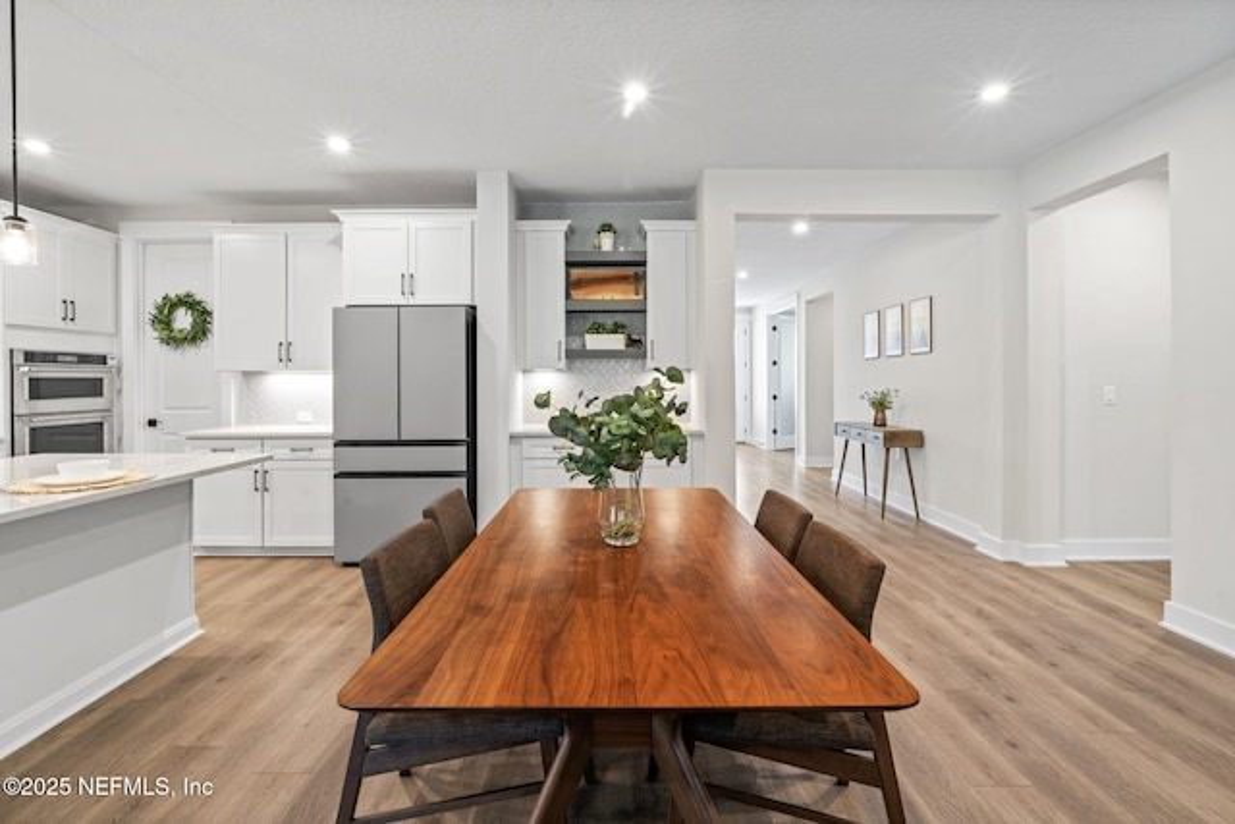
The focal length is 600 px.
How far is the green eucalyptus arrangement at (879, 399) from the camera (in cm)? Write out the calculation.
Edge pixels: (860, 397), (897, 397)
Real span ~ 35.7 cm
Apparent span = 897 - 860 = 37 px
Depth = focal length * real span / apparent span = 600 * 35.7 / 37 = 578.9 cm
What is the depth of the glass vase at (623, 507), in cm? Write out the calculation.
Edge pixels: (620, 468), (620, 547)
Real span ~ 22.6 cm
Apparent span = 547 - 468 = 79 px
Depth = focal length * real span / apparent span = 600 * 22.6 / 79 = 171.6 cm
